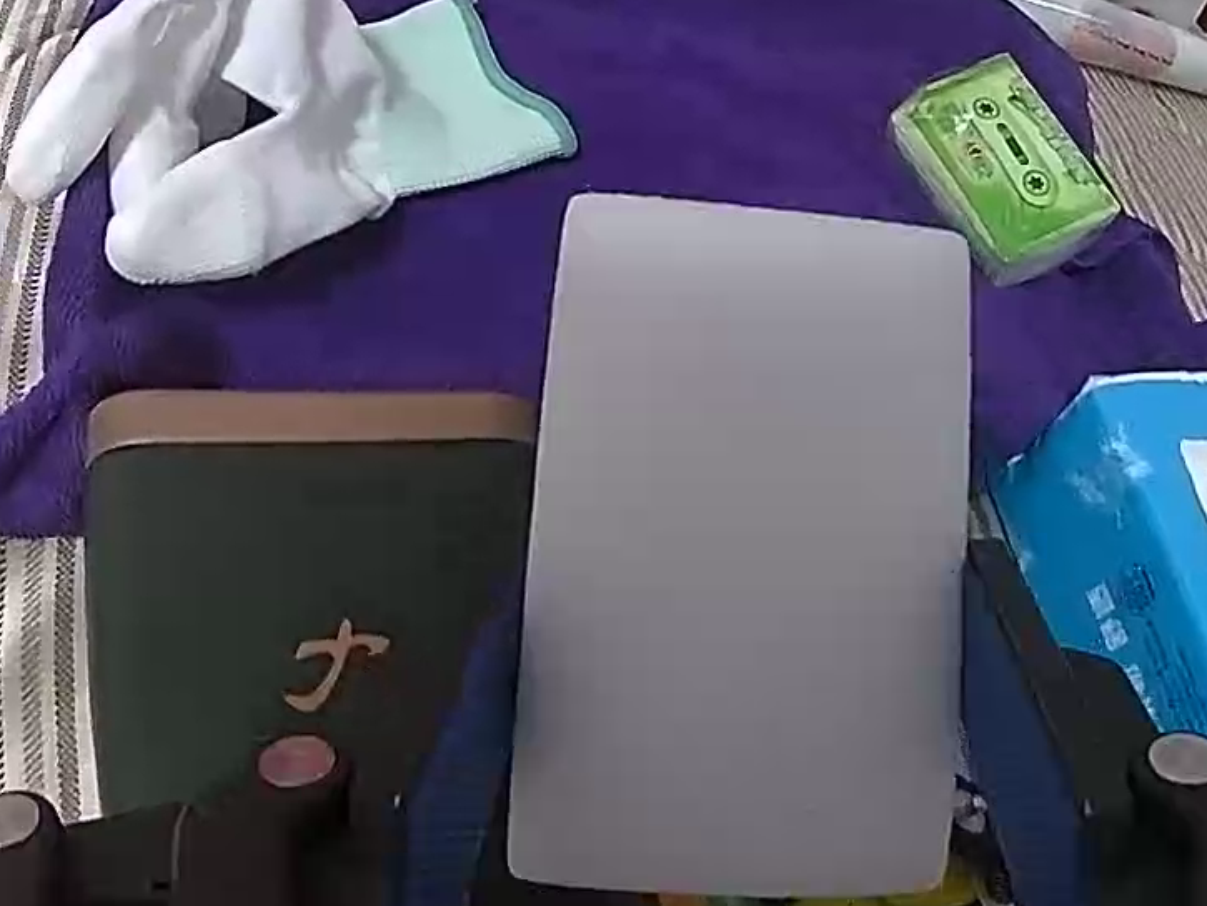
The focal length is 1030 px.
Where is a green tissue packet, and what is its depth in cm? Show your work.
Location: (1003, 164)
Edge pixels: (940, 77), (1070, 257)
Size in pixels = sqrt((1070 - 940)^2 + (257 - 77)^2) = 222 px
True size: about 7.8 cm
Depth = focal length * true size / size in pixels = 1030 * 7.8 / 222 = 36.2 cm
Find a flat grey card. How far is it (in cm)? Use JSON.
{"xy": [756, 545], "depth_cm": 10.8}
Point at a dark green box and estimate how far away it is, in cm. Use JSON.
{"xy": [253, 630], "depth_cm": 12.8}
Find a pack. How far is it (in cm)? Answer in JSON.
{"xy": [1202, 578], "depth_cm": 22.5}
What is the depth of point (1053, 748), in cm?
7.8
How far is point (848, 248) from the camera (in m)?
0.120
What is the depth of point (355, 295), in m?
0.233
